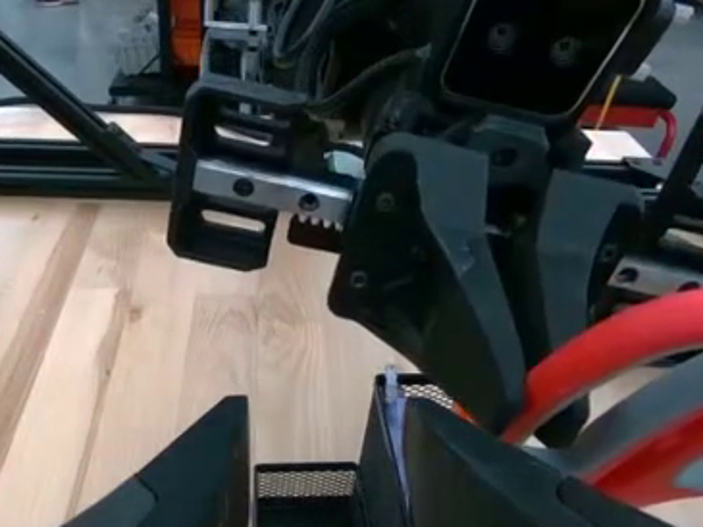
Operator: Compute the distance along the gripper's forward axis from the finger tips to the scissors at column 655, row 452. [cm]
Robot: 1.2
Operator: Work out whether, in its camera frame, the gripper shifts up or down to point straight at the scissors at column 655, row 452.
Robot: down
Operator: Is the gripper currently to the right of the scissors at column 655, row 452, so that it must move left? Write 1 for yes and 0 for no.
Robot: 0
